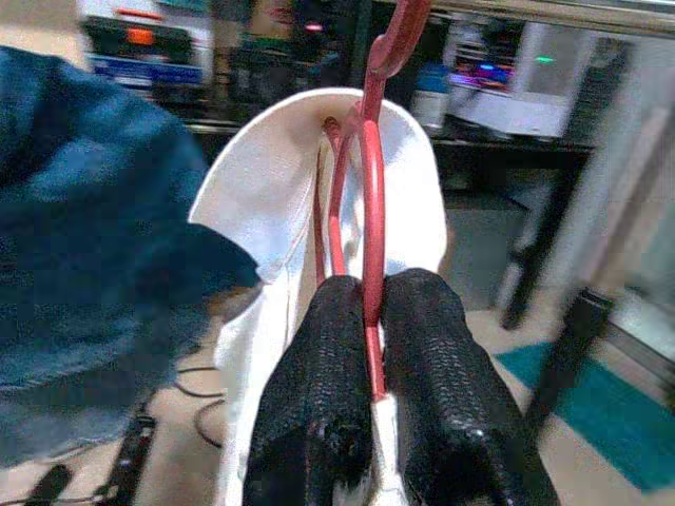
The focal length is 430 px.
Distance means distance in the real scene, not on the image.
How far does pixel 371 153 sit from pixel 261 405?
58mm

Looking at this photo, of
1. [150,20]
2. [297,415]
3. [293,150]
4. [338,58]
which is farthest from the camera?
[150,20]

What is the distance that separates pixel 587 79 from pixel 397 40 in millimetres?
1279

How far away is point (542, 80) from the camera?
105.3cm

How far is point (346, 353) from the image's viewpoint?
6.7cm

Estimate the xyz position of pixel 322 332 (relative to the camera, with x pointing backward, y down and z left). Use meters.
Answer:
(-0.071, 0.014, 0.002)

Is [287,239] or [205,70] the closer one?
[287,239]

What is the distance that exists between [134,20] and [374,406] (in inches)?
54.42

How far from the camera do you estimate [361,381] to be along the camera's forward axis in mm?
63

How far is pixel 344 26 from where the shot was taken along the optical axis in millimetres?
894

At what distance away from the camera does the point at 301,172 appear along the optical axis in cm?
16.8

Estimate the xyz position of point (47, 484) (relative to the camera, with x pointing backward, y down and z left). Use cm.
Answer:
(-85.4, 47.3, 57.4)

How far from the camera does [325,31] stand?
1086 millimetres

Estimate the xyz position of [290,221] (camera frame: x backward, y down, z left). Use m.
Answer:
(-0.180, -0.011, 0.019)

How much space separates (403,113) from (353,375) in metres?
0.08

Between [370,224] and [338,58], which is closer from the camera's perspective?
[370,224]

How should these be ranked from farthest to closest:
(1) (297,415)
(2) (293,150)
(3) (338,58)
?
(3) (338,58)
(2) (293,150)
(1) (297,415)

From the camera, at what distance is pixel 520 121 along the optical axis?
107.7 cm

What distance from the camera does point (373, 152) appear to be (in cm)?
9.6

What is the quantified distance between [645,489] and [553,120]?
91.0cm

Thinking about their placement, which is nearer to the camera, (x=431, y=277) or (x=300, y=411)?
(x=300, y=411)

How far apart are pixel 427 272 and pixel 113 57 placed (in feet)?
4.18

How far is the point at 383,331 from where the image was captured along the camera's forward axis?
8.4cm
